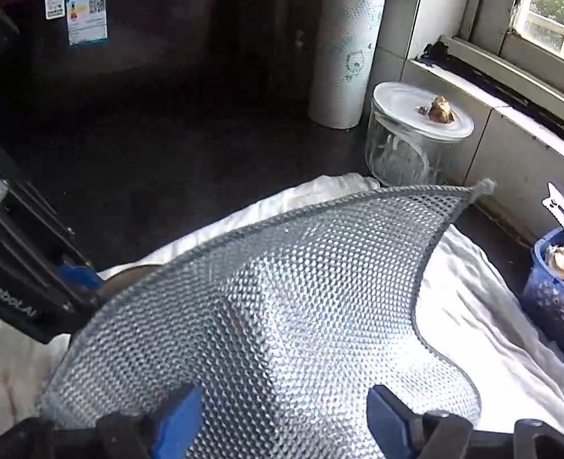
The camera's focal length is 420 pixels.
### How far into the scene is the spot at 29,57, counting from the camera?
roughly 37.3 cm

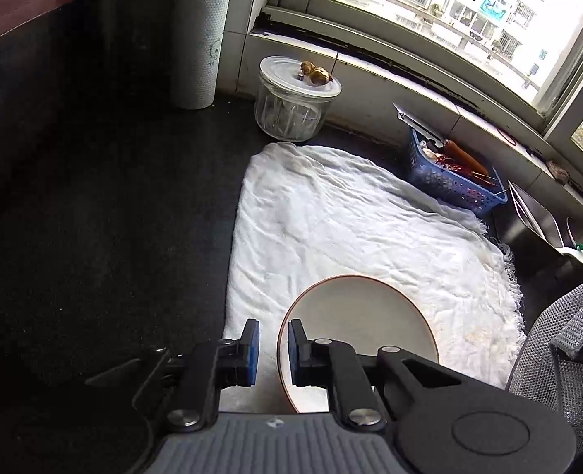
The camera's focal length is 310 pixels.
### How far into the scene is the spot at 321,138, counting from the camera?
roughly 40.6 cm

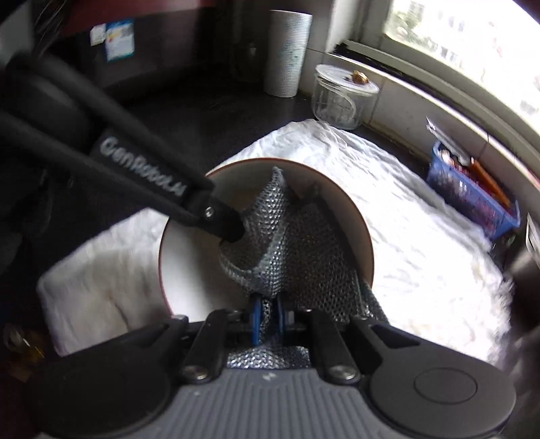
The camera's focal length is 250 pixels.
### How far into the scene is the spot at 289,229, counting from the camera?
roughly 11.7 cm

